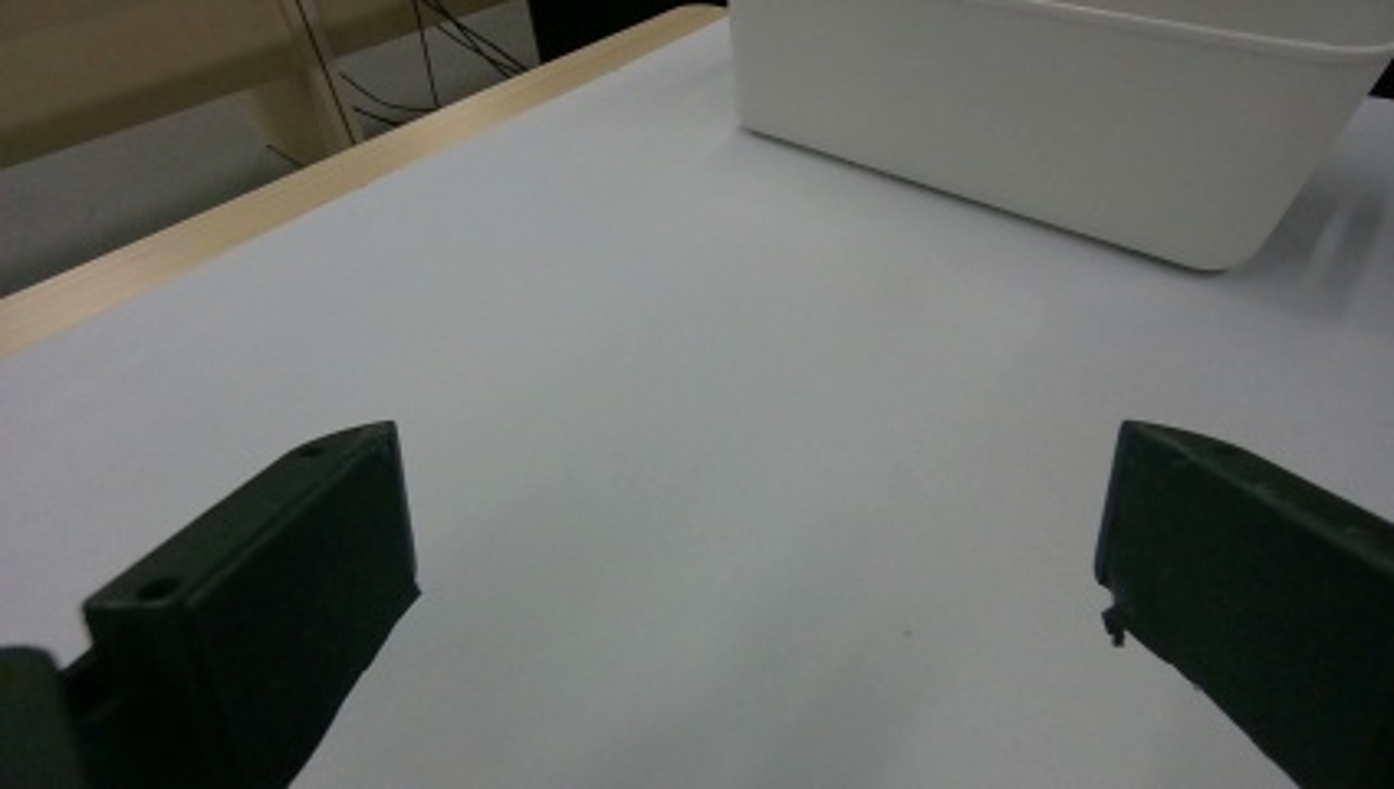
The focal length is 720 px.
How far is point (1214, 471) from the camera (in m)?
0.074
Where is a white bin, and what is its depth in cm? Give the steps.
Location: (1053, 113)
Endpoints: (770, 136), (1336, 136)
Apparent span = 1336 - 770 = 566 px
True span: about 24.4 cm
Depth = focal length * true span / apparent span = 720 * 24.4 / 566 = 31.0 cm
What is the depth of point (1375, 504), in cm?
22.3
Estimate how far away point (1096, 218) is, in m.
0.316
